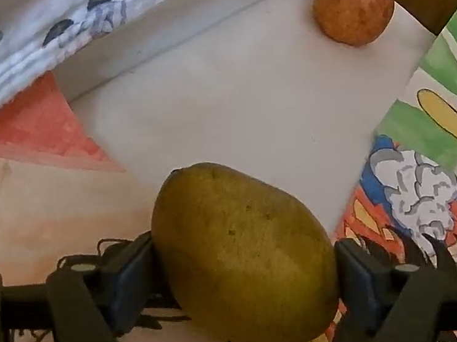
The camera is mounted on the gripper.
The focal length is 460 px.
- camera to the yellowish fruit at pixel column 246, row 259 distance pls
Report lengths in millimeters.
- 119 millimeters.
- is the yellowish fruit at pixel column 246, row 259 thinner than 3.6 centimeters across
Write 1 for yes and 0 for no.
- 0
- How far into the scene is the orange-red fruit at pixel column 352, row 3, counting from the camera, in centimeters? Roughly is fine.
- 32 centimeters.
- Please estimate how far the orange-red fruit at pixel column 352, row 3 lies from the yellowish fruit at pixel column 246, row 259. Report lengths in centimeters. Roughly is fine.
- 26 centimeters.
